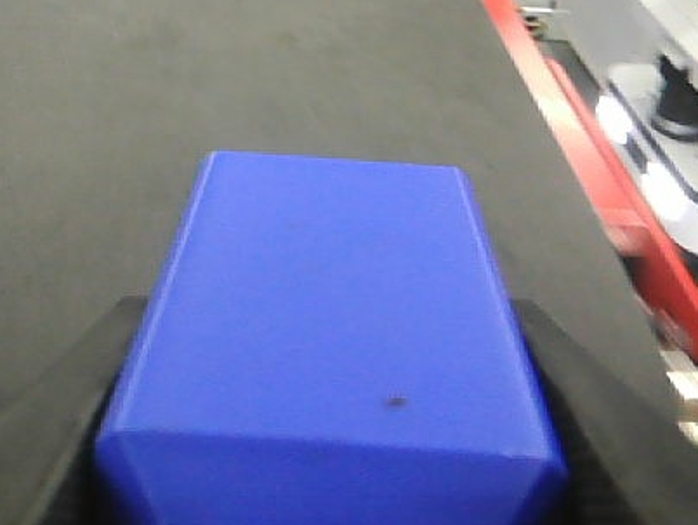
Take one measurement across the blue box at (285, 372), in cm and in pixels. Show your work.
Actual size: about 4.5 cm
Opposite edges: (122, 372), (533, 372)
Apparent size = 533 - 122 = 411 px
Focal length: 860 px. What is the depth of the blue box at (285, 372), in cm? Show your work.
Distance from the camera = focal length * actual size / apparent size = 860 * 4.5 / 411 = 9.4 cm
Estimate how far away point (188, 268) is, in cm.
10.9
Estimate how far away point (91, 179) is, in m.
0.525
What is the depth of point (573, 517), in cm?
8.7
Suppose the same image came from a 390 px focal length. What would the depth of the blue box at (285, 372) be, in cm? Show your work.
Distance from the camera = focal length * actual size / apparent size = 390 * 4.5 / 411 = 4.3 cm
